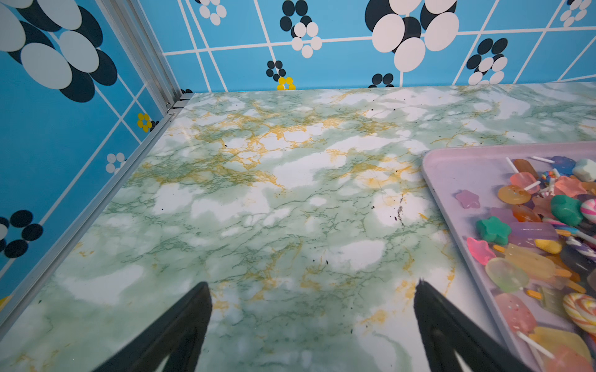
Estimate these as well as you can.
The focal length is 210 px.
the lilac tray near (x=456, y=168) range from camera (cm): 25
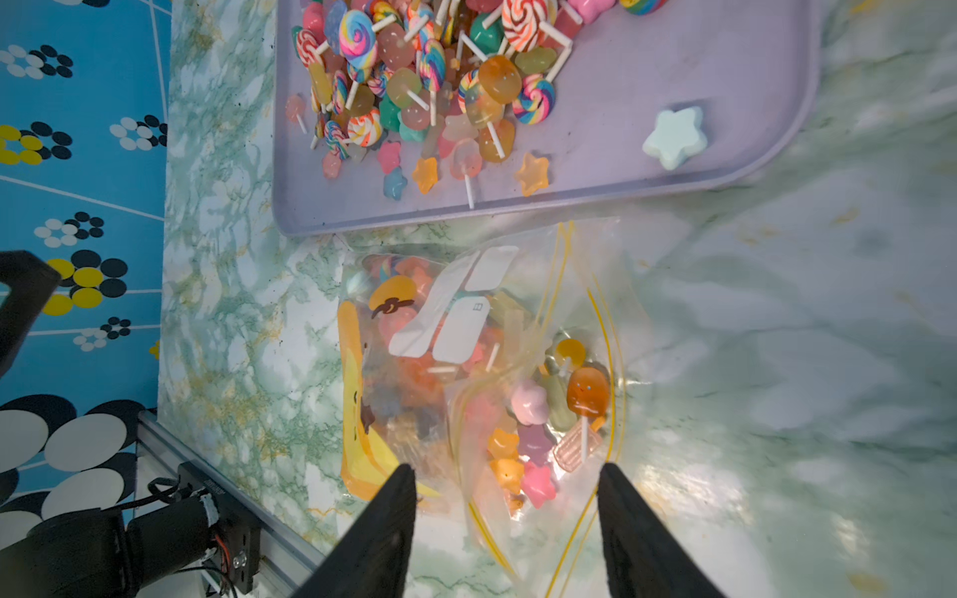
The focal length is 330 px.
the ziploc bag near (x=576, y=343) range from camera (cm): 17
